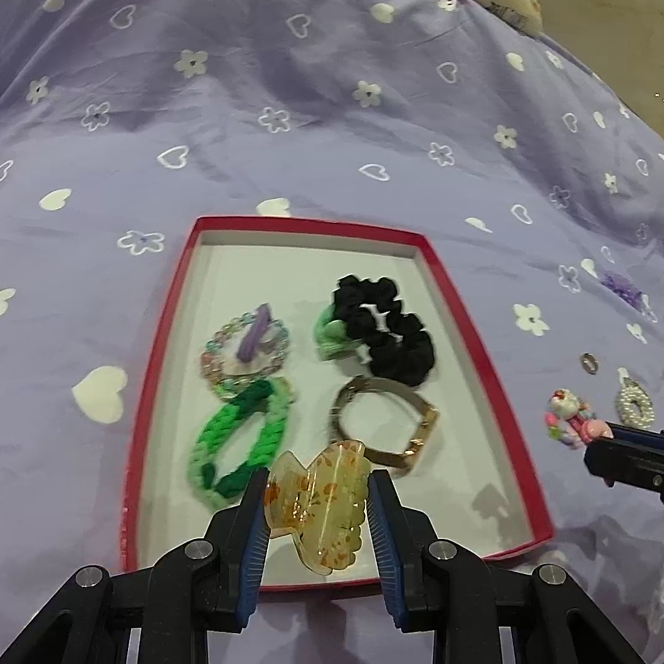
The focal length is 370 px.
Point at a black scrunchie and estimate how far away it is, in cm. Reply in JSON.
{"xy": [385, 336], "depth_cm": 23.3}
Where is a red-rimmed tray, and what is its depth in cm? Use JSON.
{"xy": [156, 375], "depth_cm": 19.9}
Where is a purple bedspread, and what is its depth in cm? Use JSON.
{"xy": [277, 109], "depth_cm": 38.3}
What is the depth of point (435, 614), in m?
0.064
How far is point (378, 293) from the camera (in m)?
0.251
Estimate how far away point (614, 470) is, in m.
0.129
